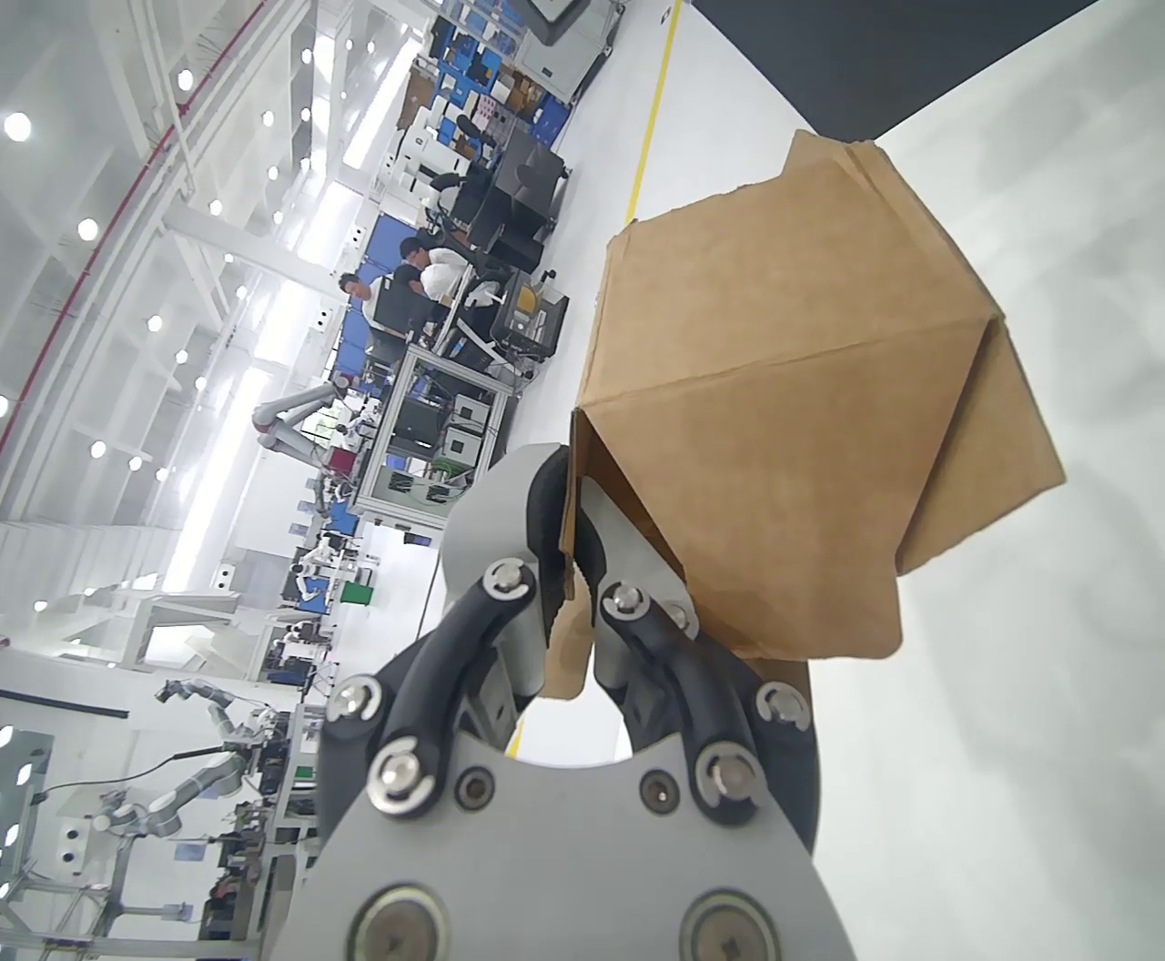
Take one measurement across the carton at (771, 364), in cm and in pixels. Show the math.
True size ≈ 11.5 cm
Edges: (656, 217), (926, 562)
Apparent size = √((926 − 656)² + (562 − 217)²) = 438 px
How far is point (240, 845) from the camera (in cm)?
301.9
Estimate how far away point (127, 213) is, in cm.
437.7
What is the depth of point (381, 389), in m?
3.270
